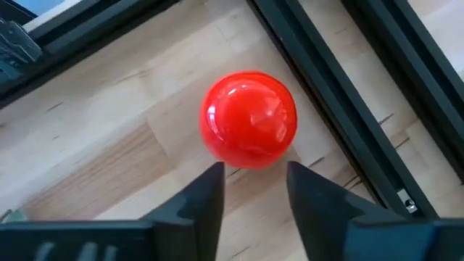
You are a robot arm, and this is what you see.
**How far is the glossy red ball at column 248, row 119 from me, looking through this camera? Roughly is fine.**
12 centimetres.

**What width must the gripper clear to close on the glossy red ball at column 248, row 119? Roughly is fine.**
5 centimetres.

